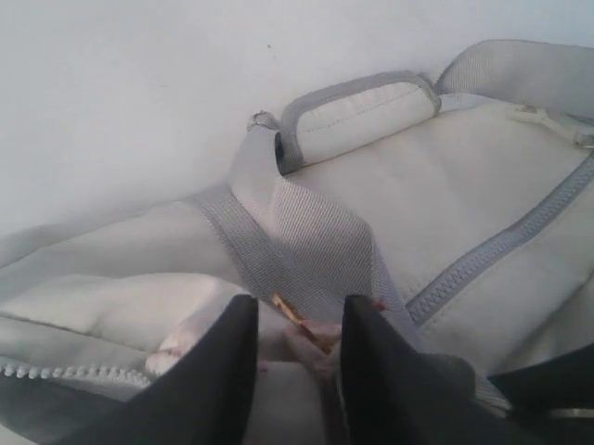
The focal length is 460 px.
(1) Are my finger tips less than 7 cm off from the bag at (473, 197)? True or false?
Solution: false
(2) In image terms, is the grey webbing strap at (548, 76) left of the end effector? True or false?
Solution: false
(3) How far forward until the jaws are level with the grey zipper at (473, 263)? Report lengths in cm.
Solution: about 8.6 cm
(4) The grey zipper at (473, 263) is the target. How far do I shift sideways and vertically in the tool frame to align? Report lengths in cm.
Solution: right by 8.0 cm, down by 2.8 cm
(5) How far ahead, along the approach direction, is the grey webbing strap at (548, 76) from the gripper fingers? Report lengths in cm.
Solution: about 17.3 cm
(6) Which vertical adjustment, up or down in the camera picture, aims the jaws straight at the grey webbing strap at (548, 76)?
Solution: up
